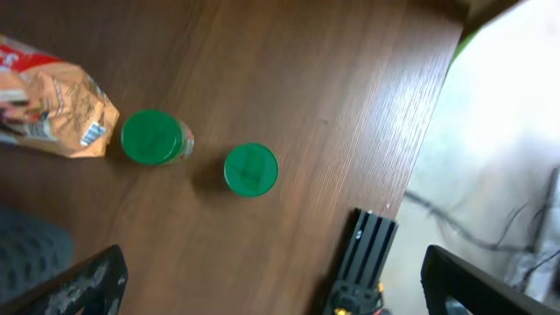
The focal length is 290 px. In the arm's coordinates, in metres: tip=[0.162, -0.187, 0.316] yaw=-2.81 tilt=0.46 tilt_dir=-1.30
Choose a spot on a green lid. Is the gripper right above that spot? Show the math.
Green lid: at (251, 163)
Spot straight below the gripper: (271, 185)
Gap right in the picture ~ -0.025 m
Gap up in the picture ~ 0.033 m
Picture right, in the arm's axes = (cos(yaw), sin(yaw)) = (cos(-2.81), sin(-2.81)) = (-0.946, -0.326)
Picture up, in the arm's axes = (-sin(yaw), cos(yaw)) = (0.326, -0.946)
Move = gap right * picture right + gap up * picture up = -0.025 * (-0.946, -0.326) + 0.033 * (0.326, -0.946) = (0.034, -0.023) m
Goal = tip + move = (0.162, -0.187) + (0.034, -0.023) = (0.196, -0.210) m
Distance to move = sqrt(0.034**2 + (-0.023)**2) = 0.041 m
Lined up (within 0.02 m)? 0.041 >= 0.02, so no
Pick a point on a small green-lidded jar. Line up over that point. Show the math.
Small green-lidded jar: at (156, 136)
Spot straight below the gripper: (271, 185)
Gap right in the picture ~ -0.139 m
Gap up in the picture ~ 0.064 m
Picture right, in the arm's axes = (cos(yaw), sin(yaw)) = (cos(-2.81), sin(-2.81)) = (-0.946, -0.326)
Picture up, in the arm's axes = (-sin(yaw), cos(yaw)) = (0.326, -0.946)
Move = gap right * picture right + gap up * picture up = -0.139 * (-0.946, -0.326) + 0.064 * (0.326, -0.946) = (0.152, -0.015) m
Goal = tip + move = (0.162, -0.187) + (0.152, -0.015) = (0.314, -0.202) m
Distance to move = sqrt(0.152**2 + (-0.015)**2) = 0.153 m
Lined up already (within 0.02 m)? 0.153 >= 0.02, so no
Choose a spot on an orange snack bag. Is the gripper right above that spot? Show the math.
Orange snack bag: at (59, 113)
Spot straight below the gripper: (271, 185)
Gap right in the picture ~ -0.235 m
Gap up in the picture ~ 0.085 m
Picture right, in the arm's axes = (cos(yaw), sin(yaw)) = (cos(-2.81), sin(-2.81)) = (-0.946, -0.326)
Picture up, in the arm's axes = (-sin(yaw), cos(yaw)) = (0.326, -0.946)
Move = gap right * picture right + gap up * picture up = -0.235 * (-0.946, -0.326) + 0.085 * (0.326, -0.946) = (0.250, -0.004) m
Goal = tip + move = (0.162, -0.187) + (0.250, -0.004) = (0.412, -0.191) m
Distance to move = sqrt(0.250**2 + (-0.004)**2) = 0.250 m
Lined up (within 0.02 m)? 0.250 >= 0.02, so no
